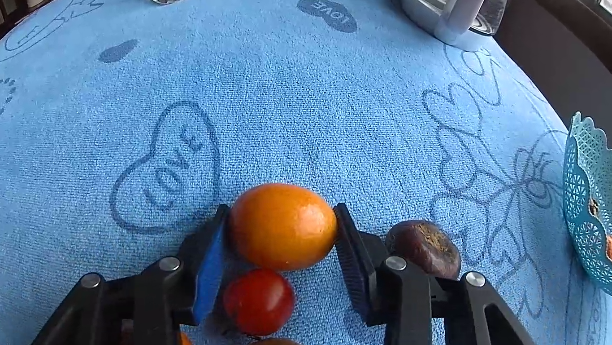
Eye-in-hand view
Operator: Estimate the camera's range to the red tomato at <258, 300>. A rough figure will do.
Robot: Roughly 9 cm.
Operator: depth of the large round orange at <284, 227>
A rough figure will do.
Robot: Roughly 10 cm.
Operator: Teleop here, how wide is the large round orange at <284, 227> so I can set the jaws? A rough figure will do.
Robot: Roughly 4 cm.
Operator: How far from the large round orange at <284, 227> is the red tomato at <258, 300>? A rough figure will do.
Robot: Roughly 3 cm.
